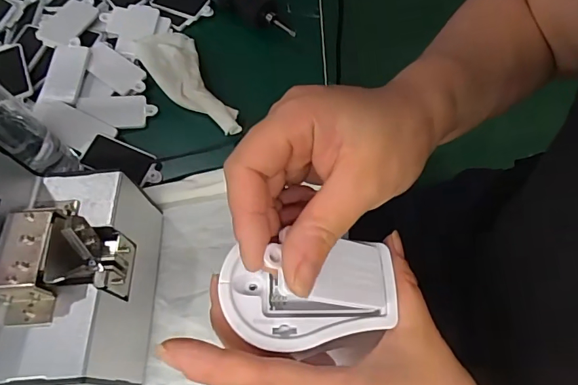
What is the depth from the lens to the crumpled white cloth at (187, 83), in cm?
40.7
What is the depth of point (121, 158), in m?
0.374
